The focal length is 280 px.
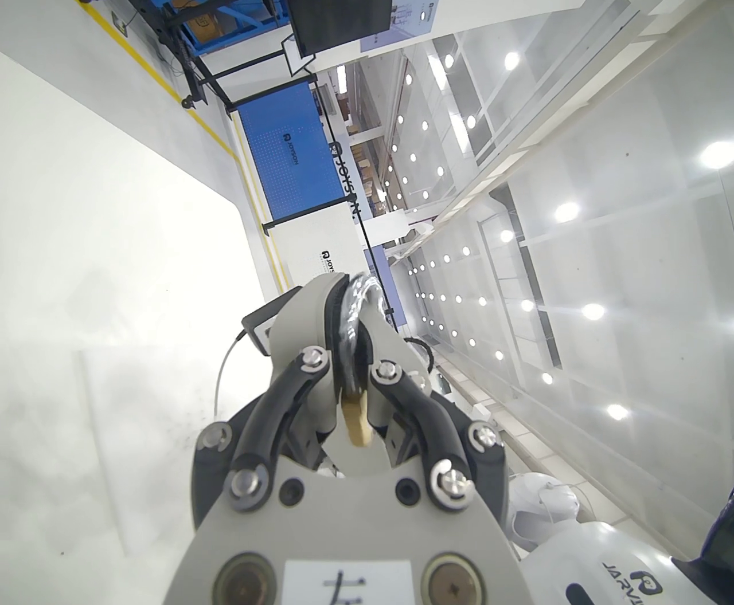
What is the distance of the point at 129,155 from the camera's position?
0.369 meters

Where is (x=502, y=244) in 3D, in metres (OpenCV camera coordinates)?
(2.535, -1.004, 4.693)

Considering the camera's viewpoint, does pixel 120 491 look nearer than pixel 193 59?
Yes

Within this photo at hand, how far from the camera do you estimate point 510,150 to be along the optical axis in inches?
141.03

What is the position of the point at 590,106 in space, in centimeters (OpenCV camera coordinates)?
(252.7, -210.8, 270.1)

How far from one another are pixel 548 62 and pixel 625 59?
3.671 ft

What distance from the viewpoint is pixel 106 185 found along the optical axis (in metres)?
0.317

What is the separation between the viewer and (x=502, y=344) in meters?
5.504

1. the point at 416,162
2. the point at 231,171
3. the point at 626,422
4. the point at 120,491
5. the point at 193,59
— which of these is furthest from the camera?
the point at 416,162

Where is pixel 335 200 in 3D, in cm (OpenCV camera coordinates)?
(-24.4, -121.0, 323.6)

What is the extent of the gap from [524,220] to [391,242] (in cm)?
289.0

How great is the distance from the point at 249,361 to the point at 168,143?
1.909 meters

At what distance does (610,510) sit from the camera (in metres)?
3.718

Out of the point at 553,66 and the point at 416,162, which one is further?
the point at 416,162

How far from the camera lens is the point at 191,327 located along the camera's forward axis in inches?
16.41

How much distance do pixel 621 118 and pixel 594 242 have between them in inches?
52.49

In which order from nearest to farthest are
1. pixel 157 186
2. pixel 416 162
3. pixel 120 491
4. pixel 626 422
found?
pixel 120 491, pixel 157 186, pixel 626 422, pixel 416 162

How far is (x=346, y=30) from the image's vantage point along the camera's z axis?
6.853 feet

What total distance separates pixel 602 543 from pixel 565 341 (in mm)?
4631

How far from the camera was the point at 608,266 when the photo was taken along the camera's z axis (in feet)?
10.171

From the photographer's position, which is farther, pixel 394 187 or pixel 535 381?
pixel 394 187

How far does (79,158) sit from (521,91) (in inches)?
193.84

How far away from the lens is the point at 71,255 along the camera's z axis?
10.00 inches
